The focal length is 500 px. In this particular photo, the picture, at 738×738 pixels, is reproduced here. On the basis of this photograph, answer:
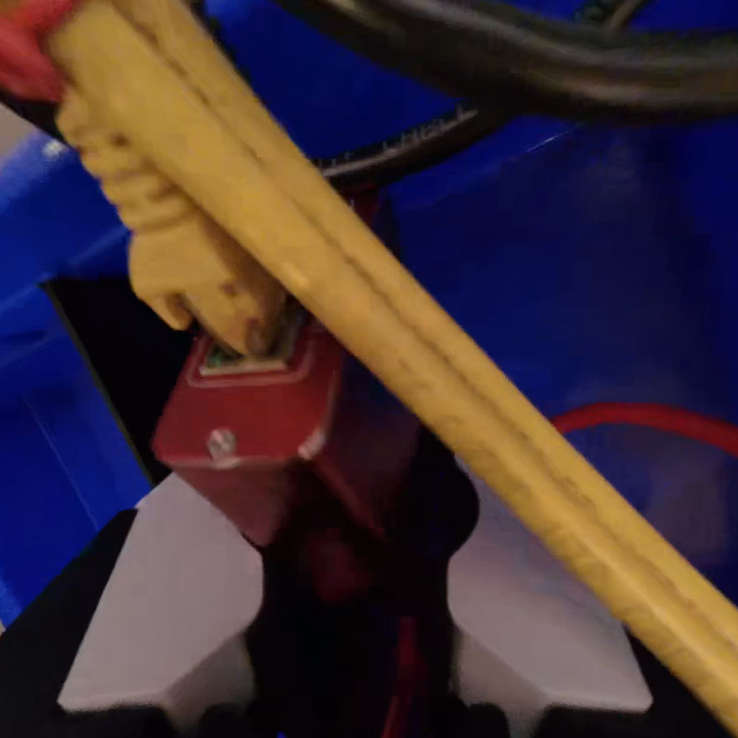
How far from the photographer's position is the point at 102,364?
0.112m

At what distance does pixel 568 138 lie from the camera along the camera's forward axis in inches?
5.80

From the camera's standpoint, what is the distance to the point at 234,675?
0.203ft

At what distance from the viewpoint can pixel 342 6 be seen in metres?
0.051

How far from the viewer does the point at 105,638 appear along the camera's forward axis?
62 millimetres

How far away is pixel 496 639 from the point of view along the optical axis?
0.209 ft

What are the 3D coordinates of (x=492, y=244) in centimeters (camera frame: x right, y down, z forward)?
(3.6, -3.5, 15.7)

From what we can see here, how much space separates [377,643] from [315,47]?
117mm

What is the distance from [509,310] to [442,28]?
4.65 inches

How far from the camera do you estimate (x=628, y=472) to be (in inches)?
6.23

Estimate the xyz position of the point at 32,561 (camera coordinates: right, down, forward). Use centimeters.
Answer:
(-14.6, 8.5, 20.2)

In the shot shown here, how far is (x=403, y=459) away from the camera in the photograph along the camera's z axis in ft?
0.269

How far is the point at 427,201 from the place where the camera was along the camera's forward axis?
6.28 inches

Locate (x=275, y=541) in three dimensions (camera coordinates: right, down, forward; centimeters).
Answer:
(-1.5, 2.8, 7.5)

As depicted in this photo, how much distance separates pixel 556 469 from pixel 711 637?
23mm
